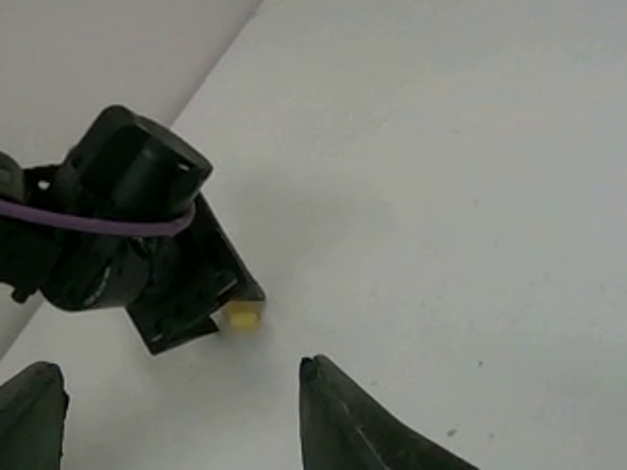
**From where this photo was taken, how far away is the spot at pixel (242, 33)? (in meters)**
Approx. 0.946 meters

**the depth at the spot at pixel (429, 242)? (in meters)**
Approx. 0.566 meters

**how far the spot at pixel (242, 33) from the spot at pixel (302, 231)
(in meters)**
Approx. 0.384 meters

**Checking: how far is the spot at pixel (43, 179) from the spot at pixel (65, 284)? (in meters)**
Approx. 0.067 meters

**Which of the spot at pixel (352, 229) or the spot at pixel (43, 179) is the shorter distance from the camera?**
The spot at pixel (43, 179)

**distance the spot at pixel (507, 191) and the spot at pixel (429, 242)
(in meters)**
Approx. 0.061 meters

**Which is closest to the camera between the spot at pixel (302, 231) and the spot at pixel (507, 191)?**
The spot at pixel (507, 191)

